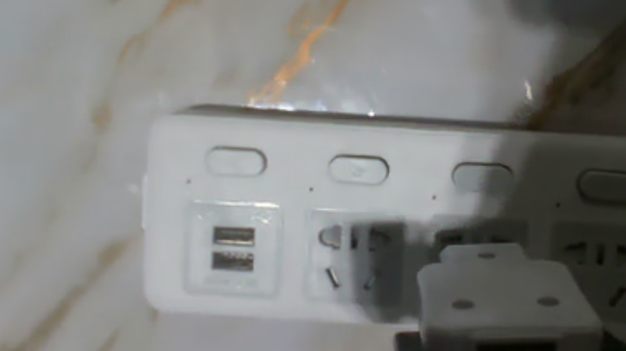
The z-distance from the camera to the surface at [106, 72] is 291 mm.
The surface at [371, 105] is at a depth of 282 mm.
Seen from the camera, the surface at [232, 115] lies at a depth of 264 mm.
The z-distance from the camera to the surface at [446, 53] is 277 mm.
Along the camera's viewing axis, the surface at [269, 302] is 262 mm out.
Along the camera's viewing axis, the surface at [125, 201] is 297 mm out.
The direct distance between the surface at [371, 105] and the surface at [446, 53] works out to 34 mm.
